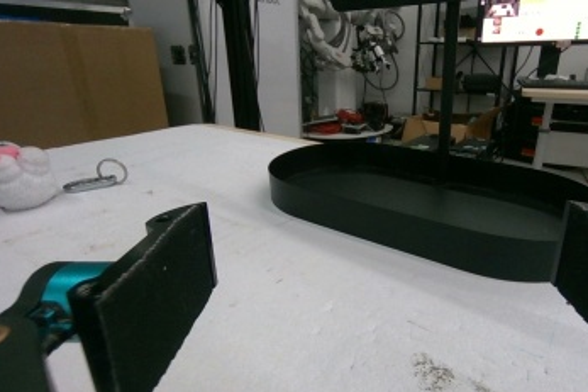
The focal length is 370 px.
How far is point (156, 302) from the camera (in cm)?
7.0
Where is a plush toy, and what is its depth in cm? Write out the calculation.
Pixel: (21, 184)
Opposite edges: (22, 148), (22, 209)
Span in pixels = 209 - 148 = 61 px
Actual span: about 5.5 cm
Distance = focal length * actual span / span in pixels = 370 * 5.5 / 61 = 33.4 cm
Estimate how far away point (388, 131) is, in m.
3.181
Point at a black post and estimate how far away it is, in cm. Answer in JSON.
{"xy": [243, 92], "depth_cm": 145.5}
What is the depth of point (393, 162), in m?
0.413
